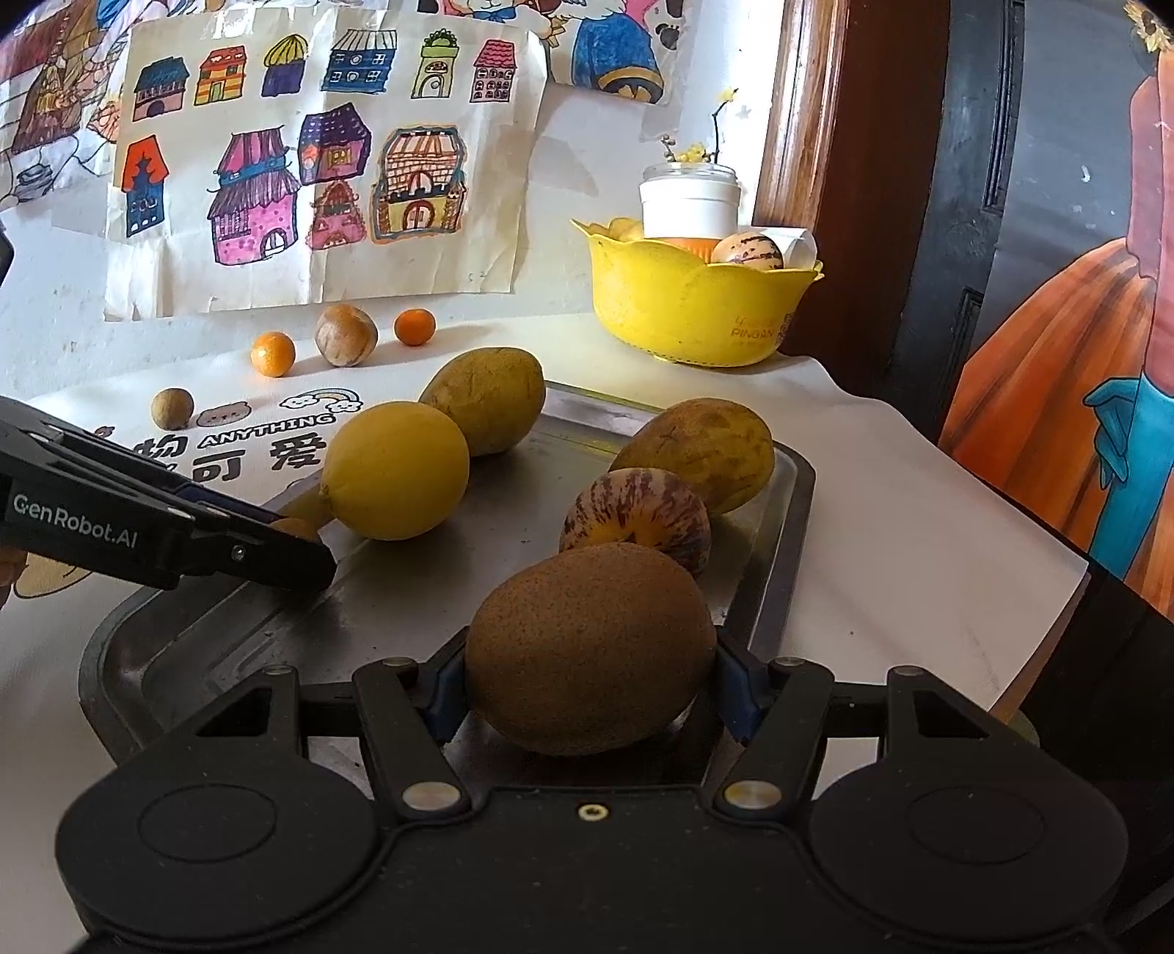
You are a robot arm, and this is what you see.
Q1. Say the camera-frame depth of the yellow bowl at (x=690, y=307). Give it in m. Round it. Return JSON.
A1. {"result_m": 0.38}

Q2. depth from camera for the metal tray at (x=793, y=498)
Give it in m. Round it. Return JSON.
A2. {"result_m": 0.25}

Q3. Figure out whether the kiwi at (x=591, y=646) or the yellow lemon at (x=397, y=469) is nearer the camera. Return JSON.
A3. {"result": "kiwi"}

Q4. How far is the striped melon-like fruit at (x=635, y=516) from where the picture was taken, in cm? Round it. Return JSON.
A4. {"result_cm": 18}

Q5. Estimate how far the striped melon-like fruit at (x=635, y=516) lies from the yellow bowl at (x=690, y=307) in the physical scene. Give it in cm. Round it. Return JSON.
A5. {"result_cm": 26}

